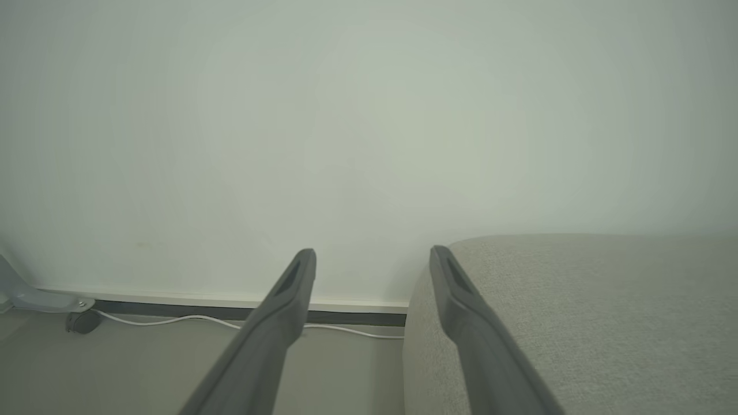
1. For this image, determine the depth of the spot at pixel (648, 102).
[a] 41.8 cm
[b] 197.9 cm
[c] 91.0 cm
[a]
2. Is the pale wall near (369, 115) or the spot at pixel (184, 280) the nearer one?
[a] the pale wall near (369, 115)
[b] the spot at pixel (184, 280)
[a]
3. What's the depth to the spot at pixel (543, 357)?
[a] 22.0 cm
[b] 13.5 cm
[a]
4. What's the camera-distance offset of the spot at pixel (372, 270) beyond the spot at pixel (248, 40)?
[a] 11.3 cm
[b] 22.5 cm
[b]
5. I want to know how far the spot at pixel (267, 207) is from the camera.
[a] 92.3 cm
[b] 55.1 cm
[b]
